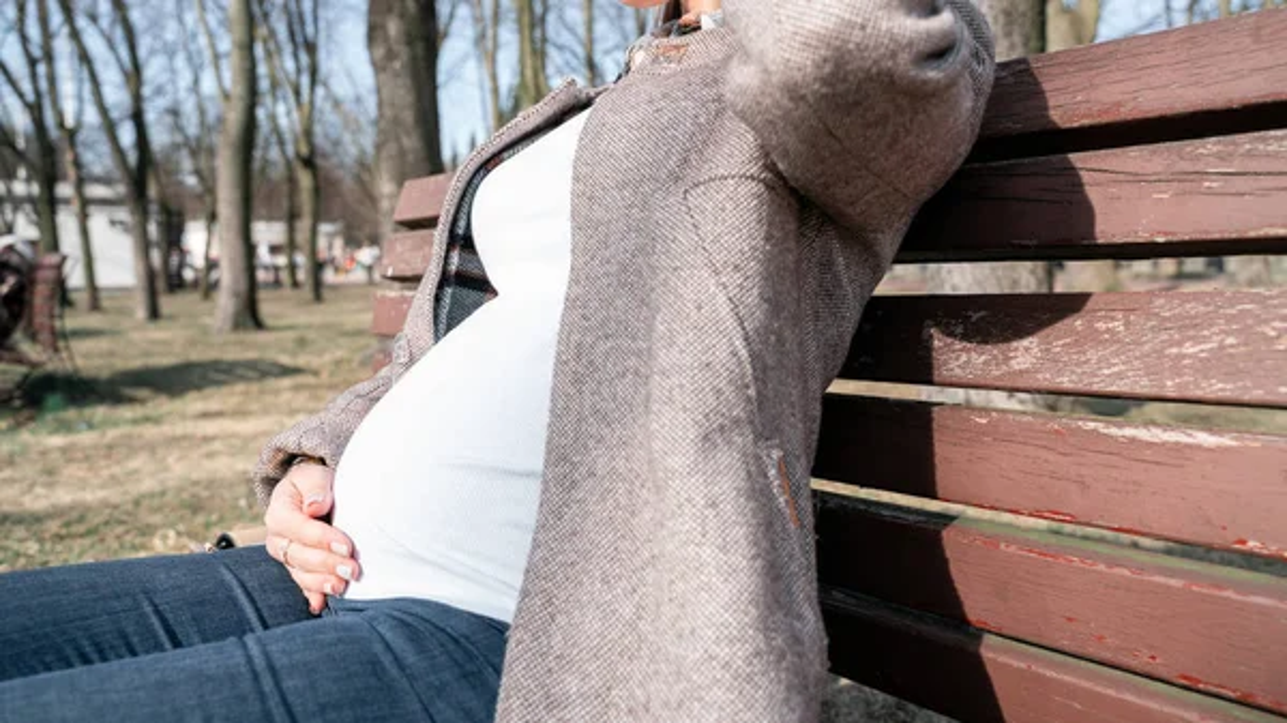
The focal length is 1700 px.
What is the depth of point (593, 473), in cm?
147.8
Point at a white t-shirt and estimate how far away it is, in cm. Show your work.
Position in the image: (472, 412)
Opposite edges: (412, 593), (567, 121)
Span in the image = √((567 − 412)² + (593 − 121)²) = 497 px
Real span ≈ 48.4 cm
Distance = focal length × real span ÷ span in the image = 1700 × 48.4 ÷ 497 = 165.6 cm
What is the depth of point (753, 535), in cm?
139.7
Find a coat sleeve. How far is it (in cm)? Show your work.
Position in the image: (346, 406)
Opposite edges: (256, 494), (432, 318)
Span in the image = √((432 − 256)² + (494 − 318)²) = 249 px
Real span ≈ 27.7 cm
Distance = focal length × real span ÷ span in the image = 1700 × 27.7 ÷ 249 = 189.1 cm
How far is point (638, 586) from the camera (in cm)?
143.9
